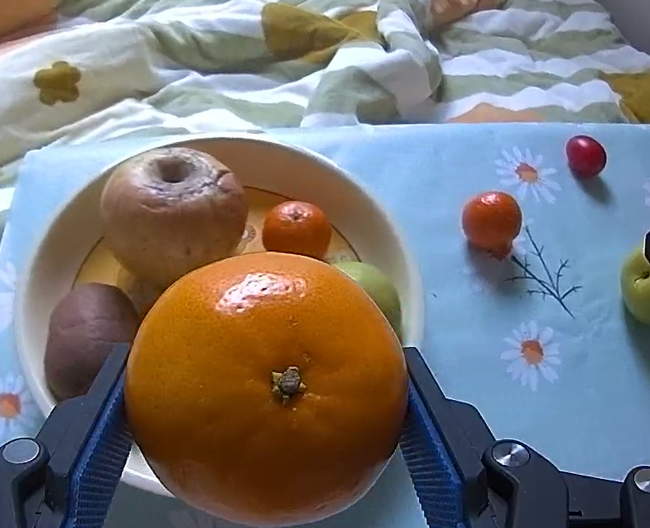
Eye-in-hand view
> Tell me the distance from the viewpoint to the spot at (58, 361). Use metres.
Somewhere near 0.194 metres.
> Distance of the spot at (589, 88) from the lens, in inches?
About 26.1 inches.
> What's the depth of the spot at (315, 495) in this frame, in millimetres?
It's 87 millimetres away.
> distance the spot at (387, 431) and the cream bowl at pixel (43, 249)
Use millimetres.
Looks like 215 millimetres.
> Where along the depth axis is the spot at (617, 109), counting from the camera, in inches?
Maybe 24.6 inches.
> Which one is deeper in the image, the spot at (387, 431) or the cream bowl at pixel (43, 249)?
Probably the cream bowl at pixel (43, 249).
